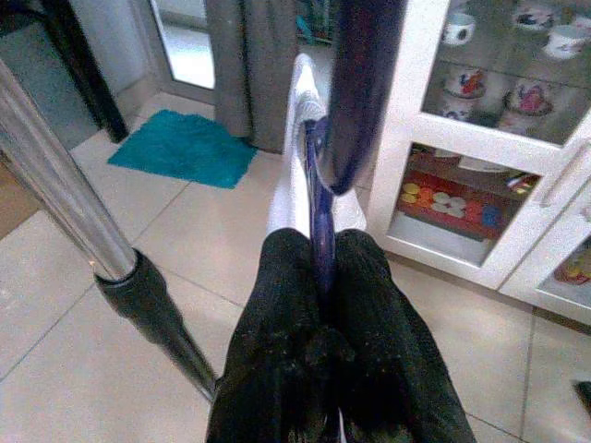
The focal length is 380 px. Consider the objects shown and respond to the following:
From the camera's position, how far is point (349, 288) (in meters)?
0.072

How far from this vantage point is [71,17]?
1050 millimetres

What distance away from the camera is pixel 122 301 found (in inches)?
8.10

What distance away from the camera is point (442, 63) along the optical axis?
1.922 ft

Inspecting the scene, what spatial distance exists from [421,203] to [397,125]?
0.250 metres

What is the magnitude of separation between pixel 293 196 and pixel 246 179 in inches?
41.72

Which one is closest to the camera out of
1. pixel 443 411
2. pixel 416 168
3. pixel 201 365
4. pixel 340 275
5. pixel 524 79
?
pixel 443 411

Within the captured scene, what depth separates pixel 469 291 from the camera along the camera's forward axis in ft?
2.978

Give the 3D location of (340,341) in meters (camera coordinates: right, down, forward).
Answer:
(0.008, 0.021, 0.064)

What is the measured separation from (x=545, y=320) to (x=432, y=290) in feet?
0.852

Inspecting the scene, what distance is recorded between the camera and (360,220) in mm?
127

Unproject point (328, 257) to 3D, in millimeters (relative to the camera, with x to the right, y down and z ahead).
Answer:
(7, 9, 78)

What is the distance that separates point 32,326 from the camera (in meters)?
0.878

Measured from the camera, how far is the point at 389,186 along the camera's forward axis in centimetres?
76.1

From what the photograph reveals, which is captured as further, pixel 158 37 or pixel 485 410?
pixel 158 37

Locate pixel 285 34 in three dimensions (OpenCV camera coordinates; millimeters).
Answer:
(-24, -428, 870)

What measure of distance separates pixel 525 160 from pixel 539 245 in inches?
7.09

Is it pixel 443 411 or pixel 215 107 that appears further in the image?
pixel 215 107

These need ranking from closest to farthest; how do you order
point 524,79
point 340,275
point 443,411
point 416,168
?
point 443,411 < point 340,275 < point 524,79 < point 416,168

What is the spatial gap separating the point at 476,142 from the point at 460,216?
0.735ft

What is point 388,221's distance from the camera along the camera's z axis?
2.776 ft

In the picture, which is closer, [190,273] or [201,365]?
[201,365]

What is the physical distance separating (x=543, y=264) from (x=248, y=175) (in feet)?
2.613
